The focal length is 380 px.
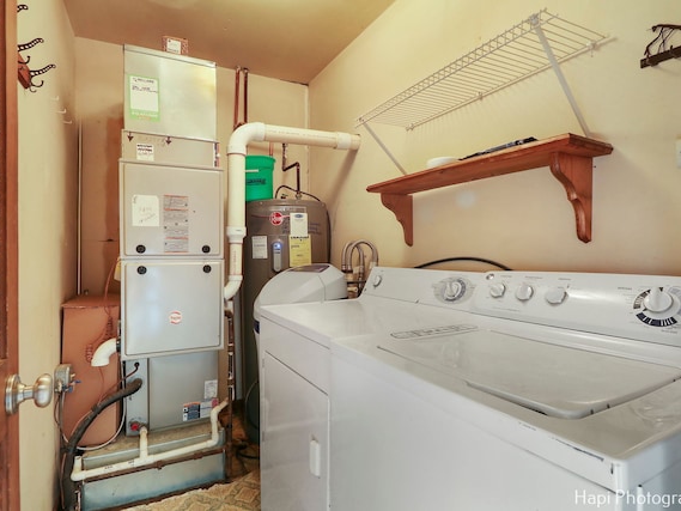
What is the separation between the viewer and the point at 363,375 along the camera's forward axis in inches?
32.9

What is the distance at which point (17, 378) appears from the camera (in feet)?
2.21

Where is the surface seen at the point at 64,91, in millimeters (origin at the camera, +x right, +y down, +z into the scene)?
(-1429, -847, 1966)

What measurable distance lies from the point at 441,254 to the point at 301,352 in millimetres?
838

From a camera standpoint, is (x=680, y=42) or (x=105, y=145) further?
(x=105, y=145)

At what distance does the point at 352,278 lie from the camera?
2.09m

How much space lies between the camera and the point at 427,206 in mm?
1771

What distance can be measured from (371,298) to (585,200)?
34.7 inches

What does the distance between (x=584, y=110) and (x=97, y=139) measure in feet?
8.56

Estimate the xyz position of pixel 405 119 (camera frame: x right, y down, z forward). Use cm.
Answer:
(31, -66, 185)

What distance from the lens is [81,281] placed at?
2.36 m

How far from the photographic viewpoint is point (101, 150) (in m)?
2.42

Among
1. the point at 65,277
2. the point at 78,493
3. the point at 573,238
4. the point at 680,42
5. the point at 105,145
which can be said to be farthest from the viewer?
the point at 105,145

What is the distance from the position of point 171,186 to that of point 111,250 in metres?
0.95

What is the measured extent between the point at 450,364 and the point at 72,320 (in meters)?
1.86

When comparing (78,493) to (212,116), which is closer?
(78,493)

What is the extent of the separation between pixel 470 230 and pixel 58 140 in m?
1.93

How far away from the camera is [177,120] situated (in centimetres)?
197

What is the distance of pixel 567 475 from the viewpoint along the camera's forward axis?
46 cm

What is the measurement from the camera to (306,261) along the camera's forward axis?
240cm

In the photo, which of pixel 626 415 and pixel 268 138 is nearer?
pixel 626 415

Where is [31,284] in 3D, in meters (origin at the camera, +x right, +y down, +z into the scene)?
(-1.10, 0.10, 1.35)

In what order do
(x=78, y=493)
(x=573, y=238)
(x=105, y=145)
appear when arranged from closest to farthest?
(x=573, y=238)
(x=78, y=493)
(x=105, y=145)
